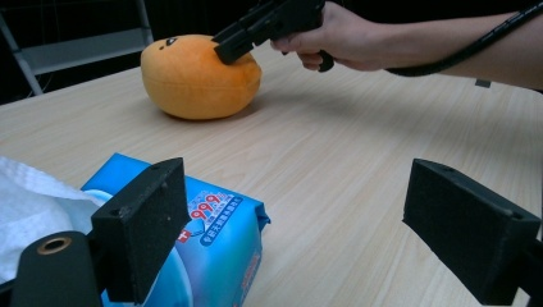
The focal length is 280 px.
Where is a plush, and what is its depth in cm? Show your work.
Pixel: (200, 88)
Edges: (142, 77), (260, 77)
Size in pixels = 260 - 142 = 118 px
Actual size ≈ 14.2 cm
Distance = focal length · actual size / size in pixels = 280 · 14.2 / 118 = 33.7 cm
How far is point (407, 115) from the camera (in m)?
0.378
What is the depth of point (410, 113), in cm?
38.2
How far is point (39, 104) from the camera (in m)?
0.396
